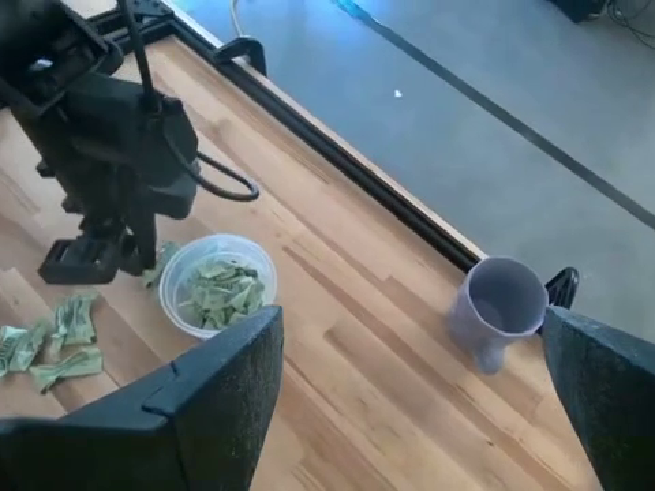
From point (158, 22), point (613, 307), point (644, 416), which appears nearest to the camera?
point (644, 416)

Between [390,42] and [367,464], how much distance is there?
2044 millimetres

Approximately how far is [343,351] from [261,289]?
0.409 ft

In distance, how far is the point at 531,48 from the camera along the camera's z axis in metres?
2.15

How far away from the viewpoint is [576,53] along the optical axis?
2161 millimetres

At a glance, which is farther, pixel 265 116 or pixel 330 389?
pixel 265 116

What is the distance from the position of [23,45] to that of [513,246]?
153.5 cm

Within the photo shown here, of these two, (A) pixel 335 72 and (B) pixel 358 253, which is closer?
(B) pixel 358 253

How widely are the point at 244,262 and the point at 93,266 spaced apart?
0.432ft

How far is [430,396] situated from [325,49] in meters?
1.88

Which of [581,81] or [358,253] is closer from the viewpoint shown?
[358,253]

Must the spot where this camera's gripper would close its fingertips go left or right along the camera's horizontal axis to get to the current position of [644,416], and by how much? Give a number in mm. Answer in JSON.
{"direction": "right", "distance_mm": 28}

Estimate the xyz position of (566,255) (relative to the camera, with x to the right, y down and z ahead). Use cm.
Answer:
(88.9, 3.8, 155.4)

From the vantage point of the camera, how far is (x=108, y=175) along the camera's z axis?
0.39 meters

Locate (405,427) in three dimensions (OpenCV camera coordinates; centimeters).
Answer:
(8.3, 19.1, 45.9)

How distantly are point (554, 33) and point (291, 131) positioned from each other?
2.25 metres

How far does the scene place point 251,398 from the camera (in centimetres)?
8.7

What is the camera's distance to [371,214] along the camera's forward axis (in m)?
0.59

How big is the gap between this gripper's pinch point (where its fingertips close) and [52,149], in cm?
35.6

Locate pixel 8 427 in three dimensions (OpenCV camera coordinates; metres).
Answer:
(-0.026, 0.015, 0.039)

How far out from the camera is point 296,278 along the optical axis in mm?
534

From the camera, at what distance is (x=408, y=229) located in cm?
57.7

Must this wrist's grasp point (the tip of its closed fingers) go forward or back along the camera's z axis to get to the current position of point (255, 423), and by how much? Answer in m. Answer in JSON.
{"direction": "back", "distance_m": 0.018}

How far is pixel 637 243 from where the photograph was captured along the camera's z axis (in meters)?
1.60

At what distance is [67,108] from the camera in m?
0.33

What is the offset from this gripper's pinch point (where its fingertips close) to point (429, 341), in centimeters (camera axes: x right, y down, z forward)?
(9.5, 9.3, 39.8)

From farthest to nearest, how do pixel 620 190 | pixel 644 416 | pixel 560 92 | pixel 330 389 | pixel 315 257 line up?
pixel 560 92, pixel 620 190, pixel 315 257, pixel 330 389, pixel 644 416
